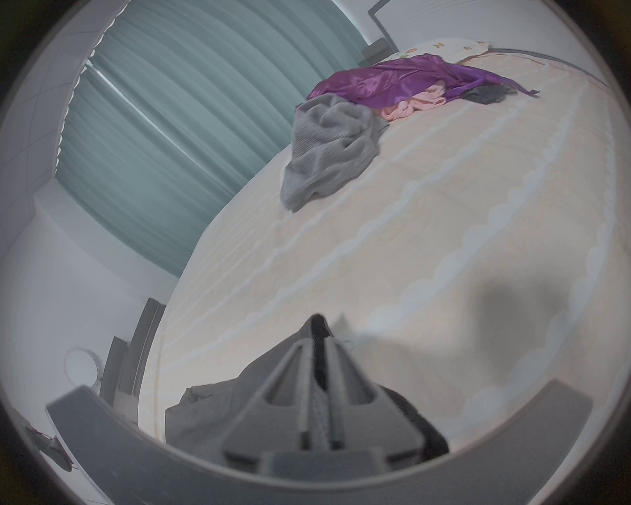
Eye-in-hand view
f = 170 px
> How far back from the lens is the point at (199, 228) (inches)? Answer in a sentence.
I'd estimate 63.5 inches.
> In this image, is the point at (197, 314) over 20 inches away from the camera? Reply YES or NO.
NO
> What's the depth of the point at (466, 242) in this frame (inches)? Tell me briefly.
3.6 inches from the camera.
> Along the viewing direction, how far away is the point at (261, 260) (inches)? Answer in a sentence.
That's 10.2 inches.
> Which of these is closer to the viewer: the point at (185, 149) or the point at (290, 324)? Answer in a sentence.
The point at (290, 324) is nearer the lens.
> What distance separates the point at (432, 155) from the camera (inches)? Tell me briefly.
Looks like 6.0 inches.
